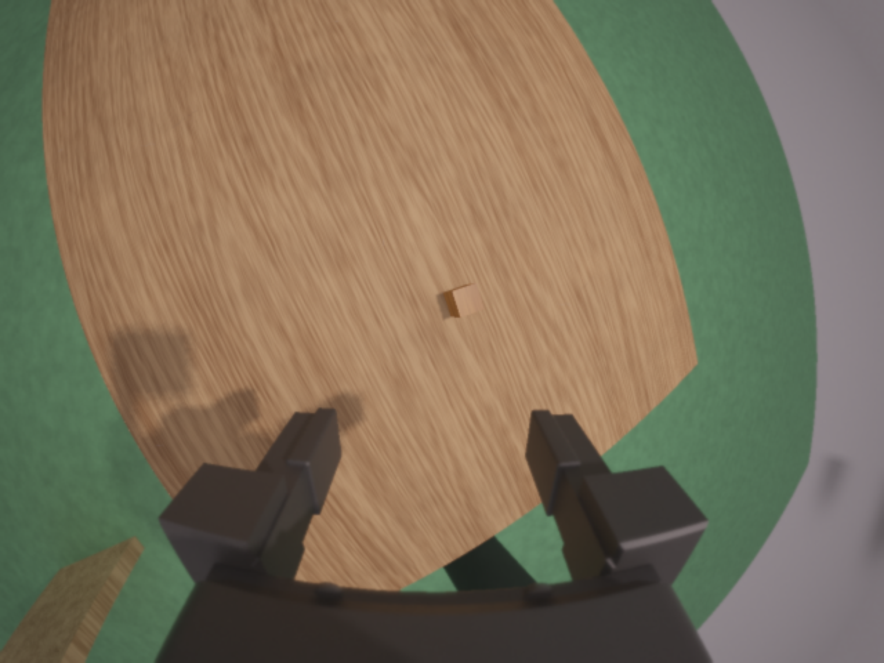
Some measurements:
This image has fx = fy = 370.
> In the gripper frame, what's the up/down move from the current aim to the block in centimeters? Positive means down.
-1.9
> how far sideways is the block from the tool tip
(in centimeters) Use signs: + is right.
1.9
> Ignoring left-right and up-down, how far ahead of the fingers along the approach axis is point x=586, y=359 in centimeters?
17.4
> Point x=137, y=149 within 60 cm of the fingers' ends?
yes
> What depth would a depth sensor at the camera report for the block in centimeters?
23.6
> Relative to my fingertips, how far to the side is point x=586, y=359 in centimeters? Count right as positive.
13.0
